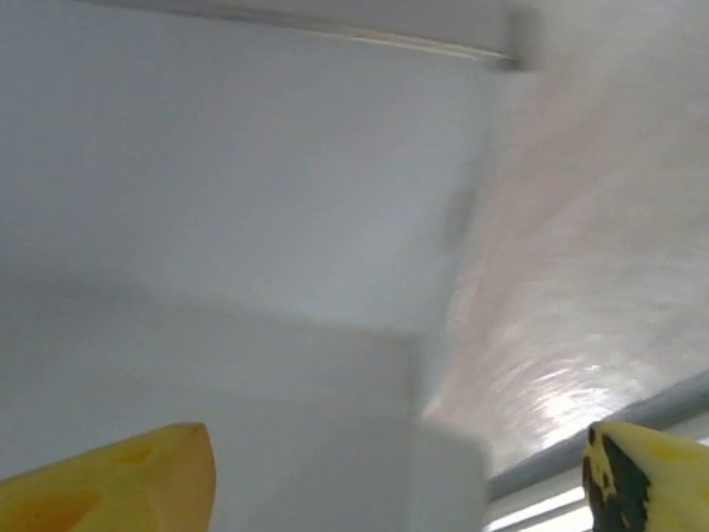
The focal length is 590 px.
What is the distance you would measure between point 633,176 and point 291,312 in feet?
0.41

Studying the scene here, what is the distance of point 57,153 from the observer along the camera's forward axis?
18.0 cm

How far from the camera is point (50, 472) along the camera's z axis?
0.08 metres

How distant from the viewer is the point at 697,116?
135mm

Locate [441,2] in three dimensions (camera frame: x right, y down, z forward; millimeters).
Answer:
(19, -58, 126)

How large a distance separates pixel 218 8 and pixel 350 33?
1.25 inches

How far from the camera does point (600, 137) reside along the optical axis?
5.68 inches

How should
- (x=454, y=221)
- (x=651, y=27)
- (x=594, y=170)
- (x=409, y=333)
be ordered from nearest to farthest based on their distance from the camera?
(x=651, y=27) → (x=594, y=170) → (x=454, y=221) → (x=409, y=333)

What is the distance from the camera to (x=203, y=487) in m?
0.09

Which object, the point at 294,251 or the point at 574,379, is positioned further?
the point at 574,379

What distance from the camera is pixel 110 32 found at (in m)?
0.15

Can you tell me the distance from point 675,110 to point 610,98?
0.02 metres

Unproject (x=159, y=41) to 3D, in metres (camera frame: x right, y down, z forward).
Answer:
(-0.048, -0.056, 0.146)

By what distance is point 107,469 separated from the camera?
0.08m

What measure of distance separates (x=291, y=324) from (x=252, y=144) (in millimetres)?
82

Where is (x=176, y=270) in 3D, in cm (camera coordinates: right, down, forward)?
(-6.3, 0.1, 21.2)

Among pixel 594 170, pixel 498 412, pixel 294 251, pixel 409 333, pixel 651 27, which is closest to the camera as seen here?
pixel 651 27

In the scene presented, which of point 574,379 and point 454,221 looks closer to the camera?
point 454,221

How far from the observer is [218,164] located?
17.2 cm

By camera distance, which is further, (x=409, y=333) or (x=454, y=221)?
(x=409, y=333)

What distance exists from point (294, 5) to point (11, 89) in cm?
8.8

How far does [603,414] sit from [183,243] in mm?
175

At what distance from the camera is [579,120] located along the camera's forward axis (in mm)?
142
